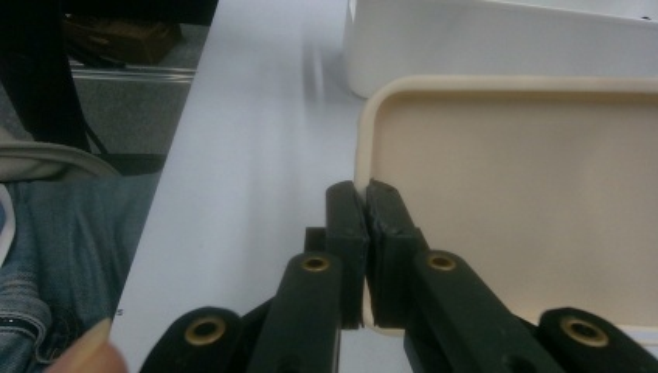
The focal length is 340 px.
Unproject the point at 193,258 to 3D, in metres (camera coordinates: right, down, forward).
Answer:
(-0.076, 0.040, 0.188)

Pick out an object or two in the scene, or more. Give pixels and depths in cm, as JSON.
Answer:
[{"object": "bin", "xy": [498, 38], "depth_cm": 24.3}, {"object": "lid", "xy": [529, 204], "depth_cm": 11.6}]

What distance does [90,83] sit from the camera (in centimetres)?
102.8

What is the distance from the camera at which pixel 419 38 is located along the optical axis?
24.2 centimetres

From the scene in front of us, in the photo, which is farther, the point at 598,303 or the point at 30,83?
the point at 30,83

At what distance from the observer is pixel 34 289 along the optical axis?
0.20m

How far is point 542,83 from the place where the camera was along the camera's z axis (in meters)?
0.10

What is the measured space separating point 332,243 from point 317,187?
15.5 cm

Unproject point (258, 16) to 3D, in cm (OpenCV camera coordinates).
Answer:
(-7.3, -17.6, 34.8)

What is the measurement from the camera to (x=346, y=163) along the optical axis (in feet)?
0.81

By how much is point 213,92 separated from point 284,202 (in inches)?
4.68

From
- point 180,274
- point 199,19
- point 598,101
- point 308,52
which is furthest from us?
point 199,19

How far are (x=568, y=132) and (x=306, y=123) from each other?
0.612 feet

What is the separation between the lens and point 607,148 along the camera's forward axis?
10.6cm

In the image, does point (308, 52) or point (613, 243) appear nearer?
point (613, 243)

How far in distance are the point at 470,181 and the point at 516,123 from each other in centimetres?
2.3

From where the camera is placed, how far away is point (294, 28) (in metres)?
0.34

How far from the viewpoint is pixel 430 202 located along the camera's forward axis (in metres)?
0.12
